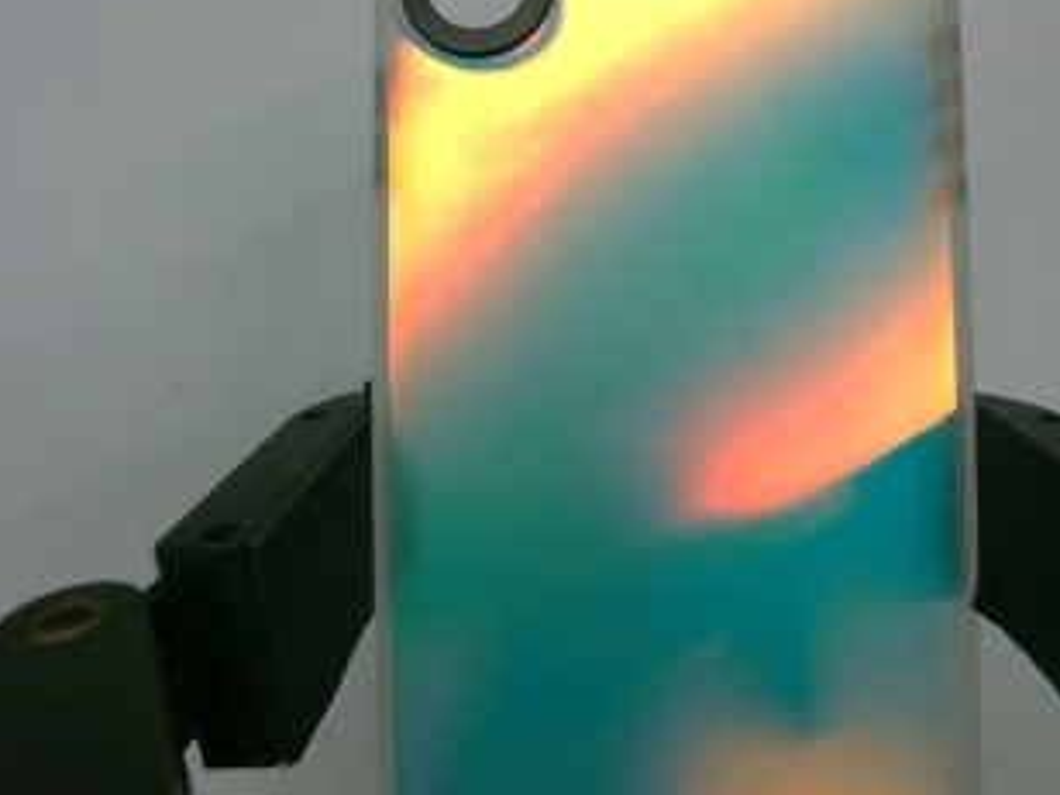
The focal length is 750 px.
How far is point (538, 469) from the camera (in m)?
0.078
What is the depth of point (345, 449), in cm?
7.9
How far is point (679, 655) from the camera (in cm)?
7.9
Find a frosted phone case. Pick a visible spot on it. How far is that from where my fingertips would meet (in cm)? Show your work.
Where the fingertips would meet: at (672, 431), depth ≈ 11.4 cm
Frosted phone case: at (672, 590), depth ≈ 7.9 cm
Forward = object depth − fingertip depth = 7.9 − 11.4 = -3.5 cm
Right of the fingertips ≈ -0.3 cm
Down from the fingertips ≈ 1.5 cm
Straight-line distance = √(forward² + right² + down²) = √((-3.5)² + (-0.3)² + 1.5²) = 3.8 cm
